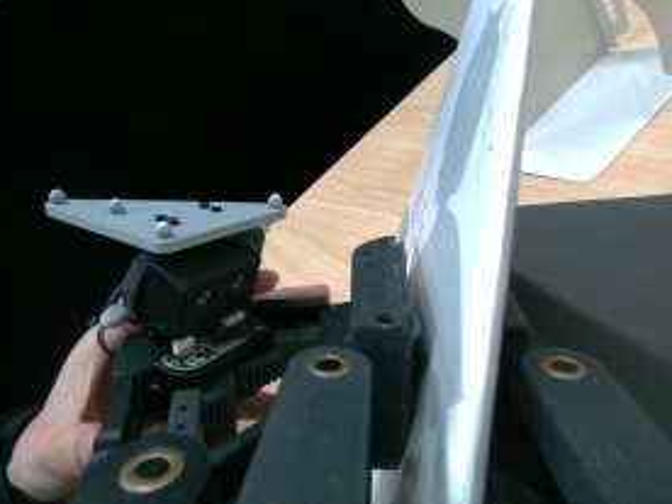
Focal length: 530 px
Q1. is the spot at pixel x=178, y=225 closer than 10 centimeters to the camera
A1. No

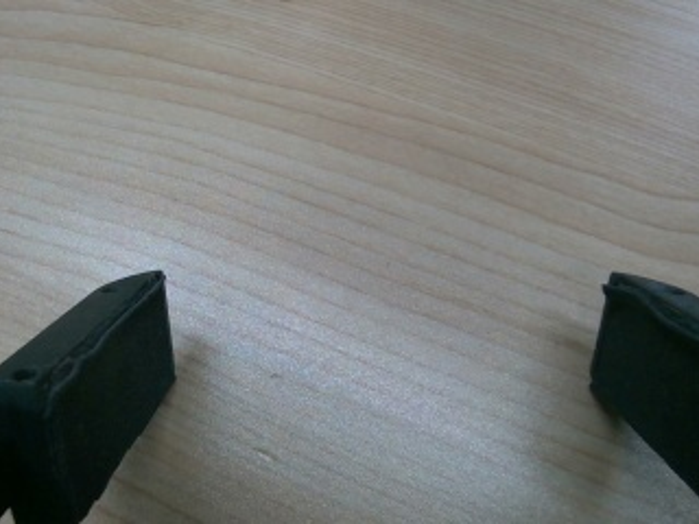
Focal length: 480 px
Q2. is the spot at pixel x=612, y=129 closer than 30 centimeters to the camera
A2. Yes

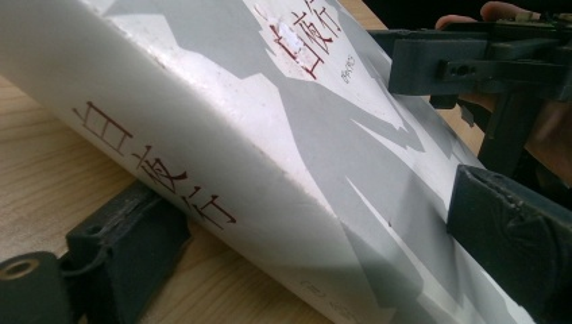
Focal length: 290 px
Q3. is the spot at pixel x=10, y=227 closer than 18 centimeters to the camera
A3. Yes

